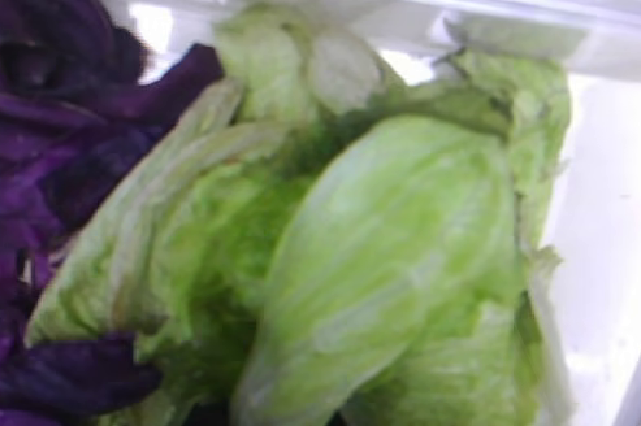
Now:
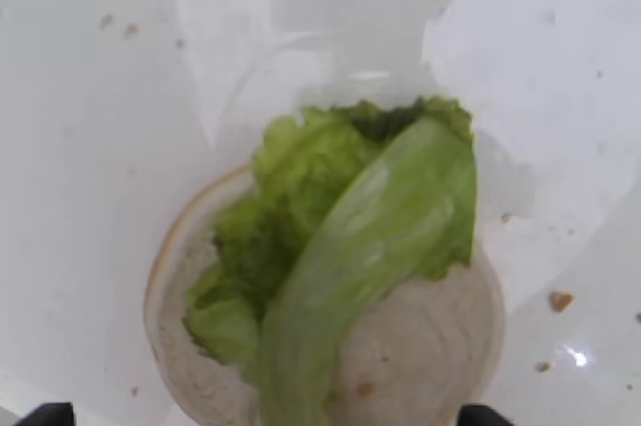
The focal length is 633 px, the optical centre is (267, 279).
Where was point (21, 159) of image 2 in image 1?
out of view
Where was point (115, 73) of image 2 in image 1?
out of view
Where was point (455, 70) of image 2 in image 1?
out of view
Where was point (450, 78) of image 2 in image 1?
out of view
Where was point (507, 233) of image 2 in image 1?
out of view
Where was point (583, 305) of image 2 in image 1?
out of view
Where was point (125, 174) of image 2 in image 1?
out of view
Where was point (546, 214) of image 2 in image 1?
out of view
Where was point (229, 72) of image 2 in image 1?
out of view
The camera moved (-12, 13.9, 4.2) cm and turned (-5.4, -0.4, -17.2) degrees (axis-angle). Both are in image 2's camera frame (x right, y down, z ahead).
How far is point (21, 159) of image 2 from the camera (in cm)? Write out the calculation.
In image 1: out of view, so can't triangulate
Estimated depth ~ 17.0 cm
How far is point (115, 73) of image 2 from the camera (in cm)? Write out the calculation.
In image 1: out of view, so can't triangulate
Estimated depth ~ 15.7 cm
